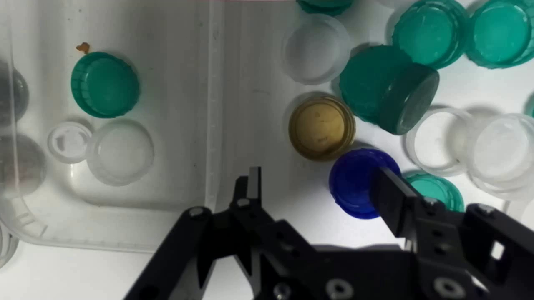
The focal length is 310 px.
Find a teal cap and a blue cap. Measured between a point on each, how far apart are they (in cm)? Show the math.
Teal cap: at (104, 82), depth ~ 19.2 cm
Blue cap: at (360, 161), depth ~ 18.8 cm
Gap across the image ~ 16.7 cm
Depth gap = 19.2 - 18.8 = 0.4 cm
Distance = sqrt(gap across the image**2 + depth gap**2) = sqrt(16.7**2 + 0.4**2) = 16.7 cm
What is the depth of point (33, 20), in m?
0.195
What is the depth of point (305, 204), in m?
0.202
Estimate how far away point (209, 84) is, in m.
0.195
